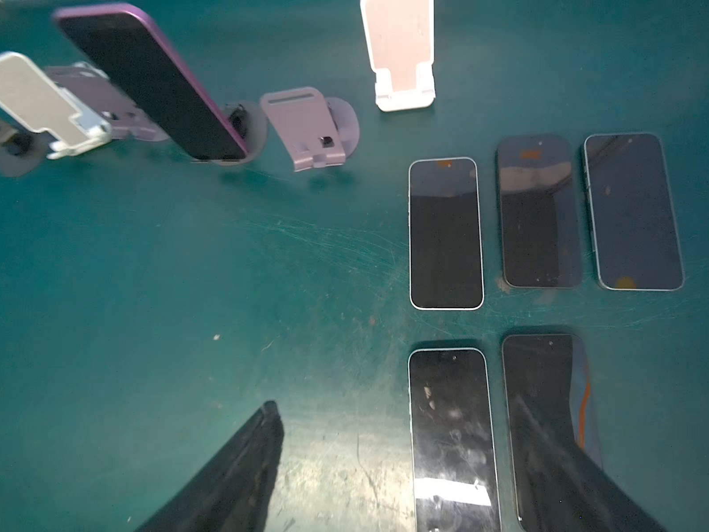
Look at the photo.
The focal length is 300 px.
distance camera the flat-lying phone at pixel <448, 381>
No need to be exact.
~28 cm.
If you want to line up with the flat-lying phone at pixel <448, 381>, is it a left or a right move?
Right.
